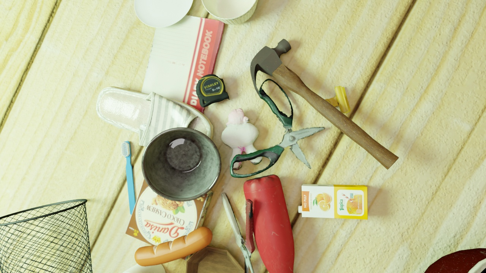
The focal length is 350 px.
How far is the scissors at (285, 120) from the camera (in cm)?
67.4
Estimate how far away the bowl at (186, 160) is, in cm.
67.1
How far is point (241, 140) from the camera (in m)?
0.68
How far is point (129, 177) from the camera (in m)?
0.76
